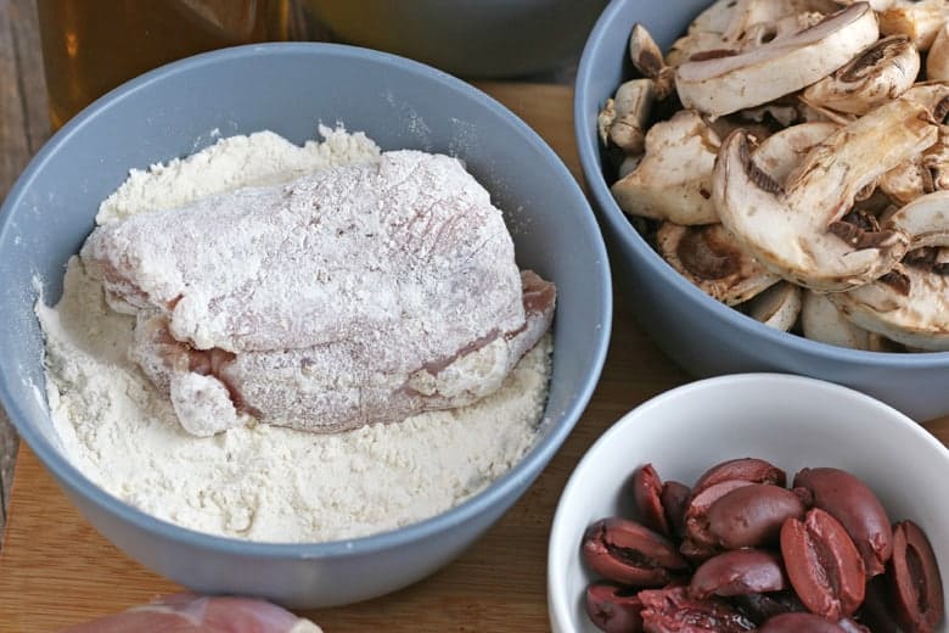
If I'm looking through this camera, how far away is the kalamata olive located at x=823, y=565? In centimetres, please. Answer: 45 centimetres
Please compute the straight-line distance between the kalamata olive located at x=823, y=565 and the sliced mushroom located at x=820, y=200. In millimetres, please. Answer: 90 millimetres
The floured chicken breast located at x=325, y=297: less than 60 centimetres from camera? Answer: yes
